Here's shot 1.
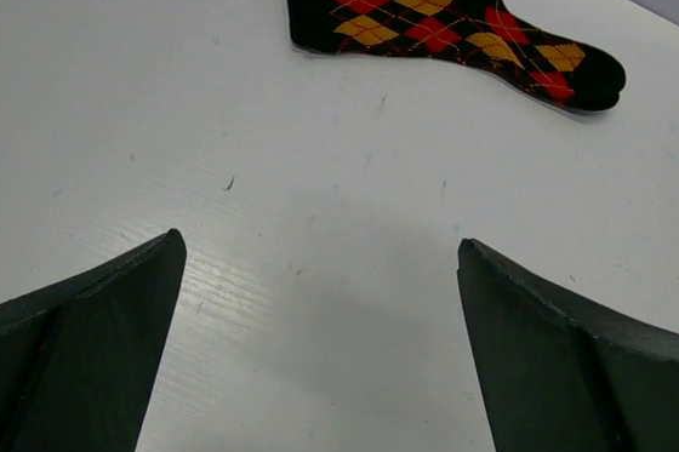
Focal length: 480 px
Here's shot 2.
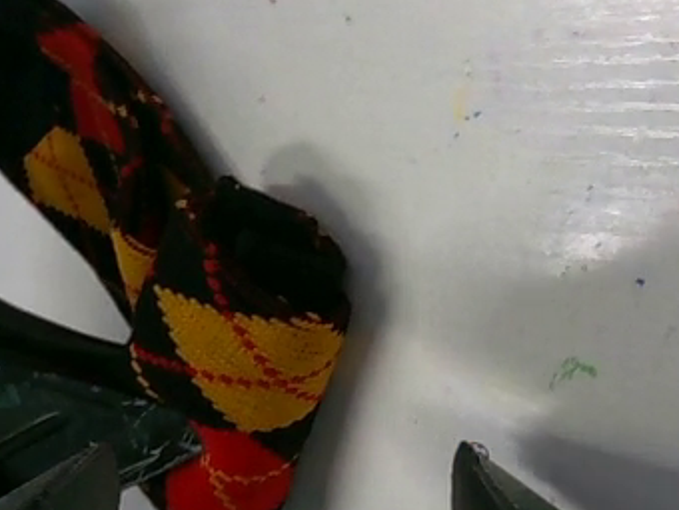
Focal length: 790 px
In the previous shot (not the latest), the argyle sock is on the right.
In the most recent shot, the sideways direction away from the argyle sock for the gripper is right.
